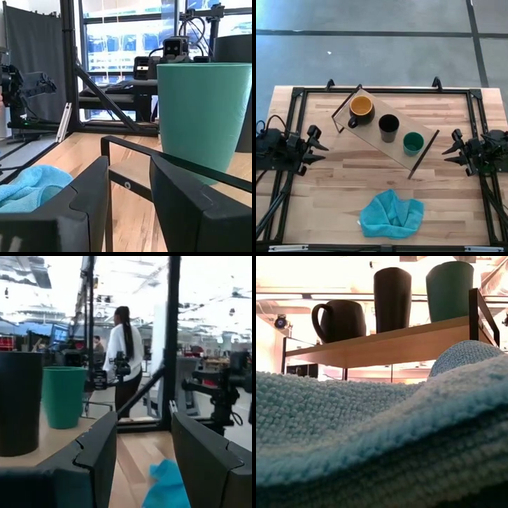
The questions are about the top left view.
Would you say the green cup seen at (205, 120) is less than 21cm from the gripper's fingertips? Return a boolean.
=> True
